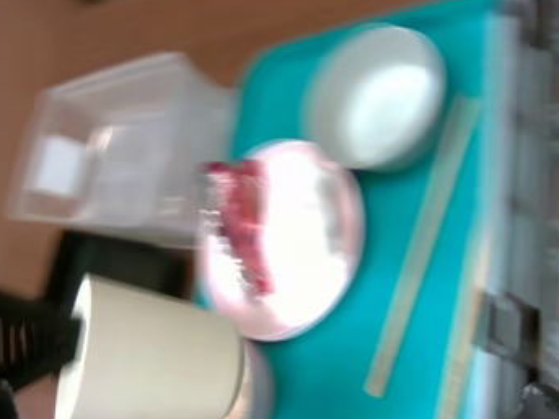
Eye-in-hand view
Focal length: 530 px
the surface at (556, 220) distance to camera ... 33 cm
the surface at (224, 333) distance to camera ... 30 cm
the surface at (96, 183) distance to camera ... 77 cm
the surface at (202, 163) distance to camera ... 55 cm
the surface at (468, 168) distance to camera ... 40 cm
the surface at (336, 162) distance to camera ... 45 cm
